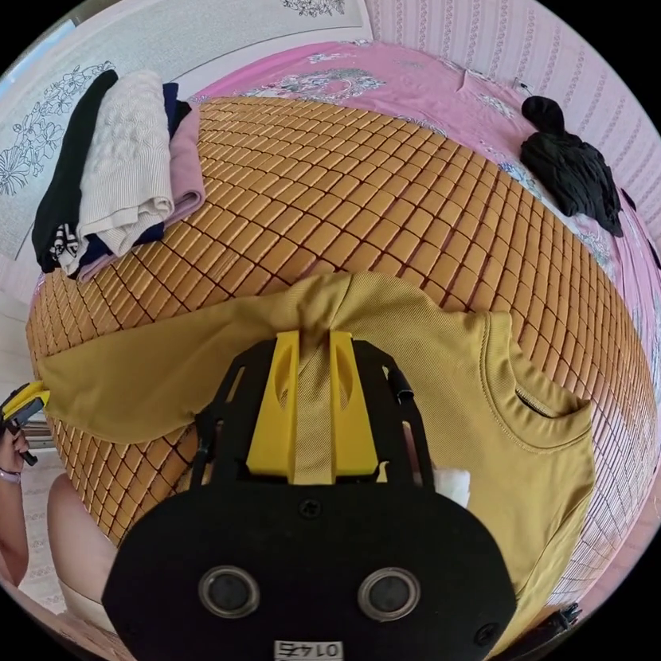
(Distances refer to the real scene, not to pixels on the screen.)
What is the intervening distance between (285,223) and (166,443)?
10.50 inches

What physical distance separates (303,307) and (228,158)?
0.996ft

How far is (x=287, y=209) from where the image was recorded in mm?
233

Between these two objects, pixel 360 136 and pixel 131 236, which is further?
pixel 360 136

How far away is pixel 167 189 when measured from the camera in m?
0.17

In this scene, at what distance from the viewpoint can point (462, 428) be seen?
0.17m

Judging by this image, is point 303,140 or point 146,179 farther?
point 303,140

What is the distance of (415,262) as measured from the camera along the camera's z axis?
0.685ft

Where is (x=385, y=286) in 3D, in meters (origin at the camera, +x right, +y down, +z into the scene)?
(0.047, -0.038, 0.189)

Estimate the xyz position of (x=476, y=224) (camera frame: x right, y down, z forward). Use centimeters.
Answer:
(17.7, -12.5, 22.1)

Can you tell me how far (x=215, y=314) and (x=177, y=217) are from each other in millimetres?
165

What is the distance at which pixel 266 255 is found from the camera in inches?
8.56

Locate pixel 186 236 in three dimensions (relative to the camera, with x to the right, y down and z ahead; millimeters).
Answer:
(-180, -120, 233)

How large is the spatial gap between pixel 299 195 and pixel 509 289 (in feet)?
0.86

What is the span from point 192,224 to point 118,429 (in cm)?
27.7

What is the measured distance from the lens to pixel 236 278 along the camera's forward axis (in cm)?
21.3

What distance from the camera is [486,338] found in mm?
181

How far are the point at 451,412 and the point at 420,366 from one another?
2.00 inches

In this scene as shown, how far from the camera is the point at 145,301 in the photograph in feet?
0.71

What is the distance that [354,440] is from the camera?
6.6cm

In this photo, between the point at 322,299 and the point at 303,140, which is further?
the point at 303,140
